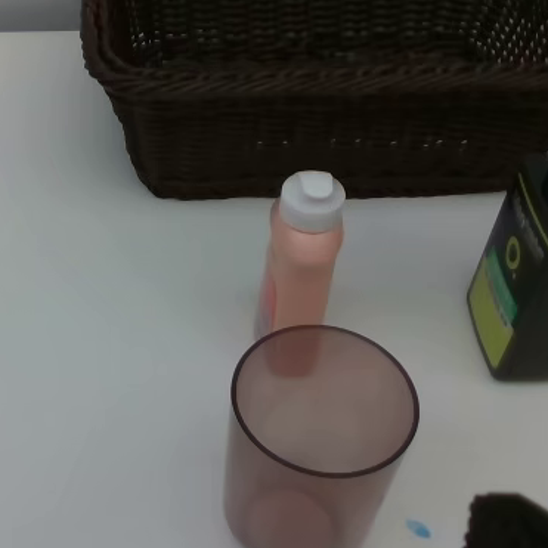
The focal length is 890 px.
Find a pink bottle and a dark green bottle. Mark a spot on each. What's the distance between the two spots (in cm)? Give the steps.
Pink bottle: at (302, 266), depth ≈ 40.7 cm
Dark green bottle: at (541, 282), depth ≈ 40.4 cm
Difference across the image ≈ 10.6 cm
Depth difference = 40.7 - 40.4 = 0.3 cm
Straight-line distance = √(difference across the image² + depth difference²) = √(10.6² + 0.3²) = 10.6 cm
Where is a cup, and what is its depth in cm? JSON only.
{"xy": [319, 445], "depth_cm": 40.6}
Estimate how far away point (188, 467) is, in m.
0.432
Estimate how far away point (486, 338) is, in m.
0.464
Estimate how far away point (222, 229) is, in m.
0.536
